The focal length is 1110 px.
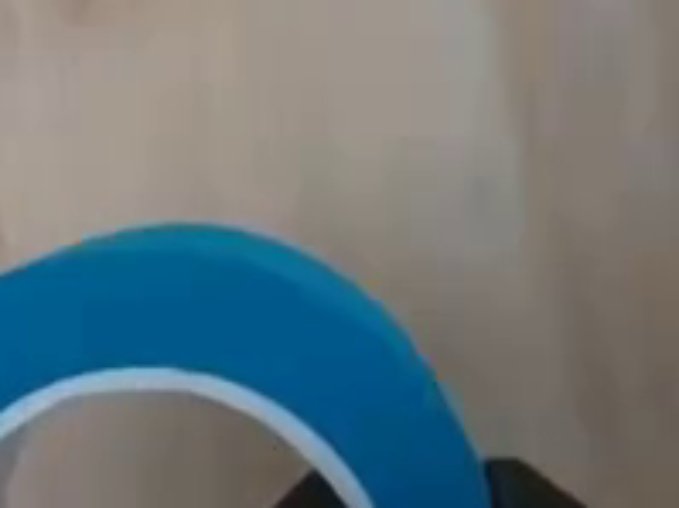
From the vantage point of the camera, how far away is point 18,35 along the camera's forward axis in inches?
5.58

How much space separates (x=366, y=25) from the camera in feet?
0.415

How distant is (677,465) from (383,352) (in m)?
0.043

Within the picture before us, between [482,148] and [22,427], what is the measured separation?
58 mm

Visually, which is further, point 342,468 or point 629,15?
point 629,15

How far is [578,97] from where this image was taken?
119 mm

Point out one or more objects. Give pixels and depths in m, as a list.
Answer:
- blue tape roll (131,502): 0.138 m

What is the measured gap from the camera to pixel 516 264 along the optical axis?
121 mm

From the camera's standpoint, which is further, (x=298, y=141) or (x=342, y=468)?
(x=298, y=141)

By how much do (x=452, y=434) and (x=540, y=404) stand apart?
1.31 inches

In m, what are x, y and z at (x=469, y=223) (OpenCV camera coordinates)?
(0.014, -0.003, 0.123)

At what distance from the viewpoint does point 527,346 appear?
0.396 ft

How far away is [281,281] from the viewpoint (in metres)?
0.090

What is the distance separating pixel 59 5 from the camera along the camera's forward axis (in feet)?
0.458

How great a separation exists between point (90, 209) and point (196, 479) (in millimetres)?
36

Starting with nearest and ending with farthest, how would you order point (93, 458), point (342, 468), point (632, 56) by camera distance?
point (342, 468)
point (632, 56)
point (93, 458)

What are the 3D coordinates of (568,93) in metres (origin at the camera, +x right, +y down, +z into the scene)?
(0.024, -0.017, 0.119)

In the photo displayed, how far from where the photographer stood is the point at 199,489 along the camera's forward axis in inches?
5.29
